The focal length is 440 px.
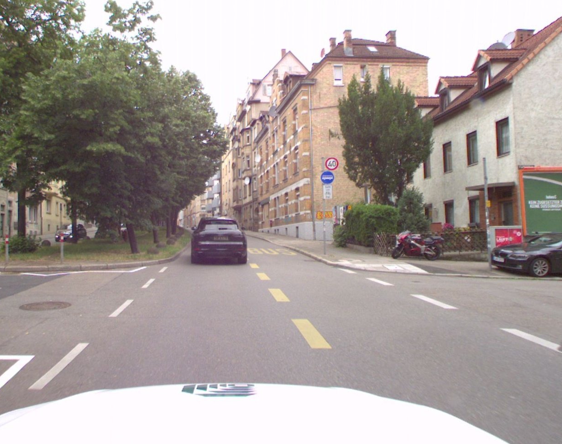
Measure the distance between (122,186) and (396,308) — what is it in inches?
460

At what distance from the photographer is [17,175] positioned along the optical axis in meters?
14.9

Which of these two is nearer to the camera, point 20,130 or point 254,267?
point 254,267

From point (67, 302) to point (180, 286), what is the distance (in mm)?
2693

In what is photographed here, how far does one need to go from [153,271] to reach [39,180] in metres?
5.81

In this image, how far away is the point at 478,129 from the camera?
22588 millimetres

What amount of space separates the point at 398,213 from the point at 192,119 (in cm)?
948

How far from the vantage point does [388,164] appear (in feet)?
76.0

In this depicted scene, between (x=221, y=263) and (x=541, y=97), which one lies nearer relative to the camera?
(x=221, y=263)

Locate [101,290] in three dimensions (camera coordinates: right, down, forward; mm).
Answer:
(-3909, 1460, 9149)

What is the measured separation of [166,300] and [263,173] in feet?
140

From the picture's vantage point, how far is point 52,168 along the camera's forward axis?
55.2ft

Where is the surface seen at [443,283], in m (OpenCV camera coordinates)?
(3.97, 1.53, 12.14)

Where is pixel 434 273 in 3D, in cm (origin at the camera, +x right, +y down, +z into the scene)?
(470, 161, 1512)

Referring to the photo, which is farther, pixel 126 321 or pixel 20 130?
pixel 20 130

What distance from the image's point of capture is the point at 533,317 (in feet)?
26.6

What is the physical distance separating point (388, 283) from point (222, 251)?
5289 millimetres

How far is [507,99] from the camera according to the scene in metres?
20.6

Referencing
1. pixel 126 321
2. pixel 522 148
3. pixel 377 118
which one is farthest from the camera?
pixel 377 118

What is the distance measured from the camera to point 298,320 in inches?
266

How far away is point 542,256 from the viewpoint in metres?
15.6

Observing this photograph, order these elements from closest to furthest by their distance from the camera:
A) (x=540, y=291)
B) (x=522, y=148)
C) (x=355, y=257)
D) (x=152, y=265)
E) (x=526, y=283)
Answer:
(x=540, y=291), (x=526, y=283), (x=152, y=265), (x=355, y=257), (x=522, y=148)

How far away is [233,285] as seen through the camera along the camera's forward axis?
10.00 meters
